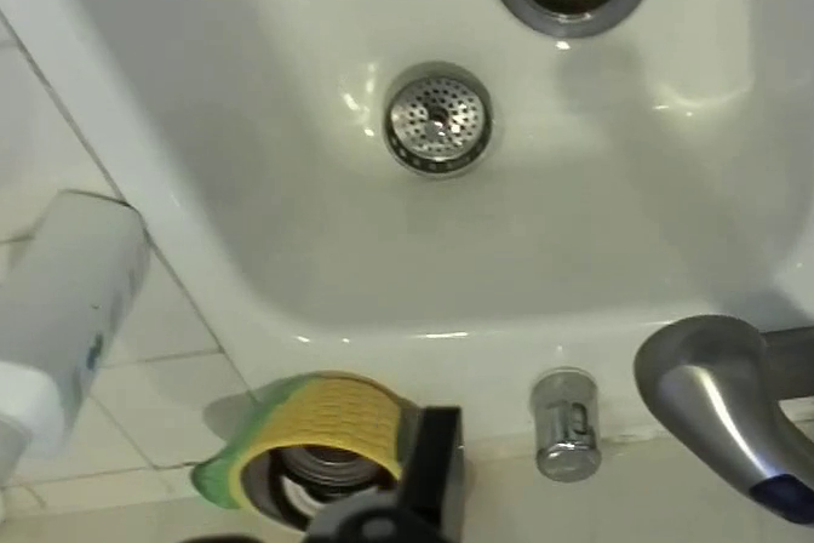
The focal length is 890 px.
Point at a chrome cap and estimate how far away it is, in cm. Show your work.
Position in the image: (565, 423)
Edges: (561, 367), (569, 482)
Size in pixels = sqrt((569 - 561)^2 + (482 - 367)^2) = 115 px
True size ≈ 7.5 cm
Distance = focal length * true size / size in pixels = 890 * 7.5 / 115 = 58.0 cm
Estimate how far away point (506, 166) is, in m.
0.680
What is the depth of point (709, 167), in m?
0.641
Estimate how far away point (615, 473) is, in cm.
61.9
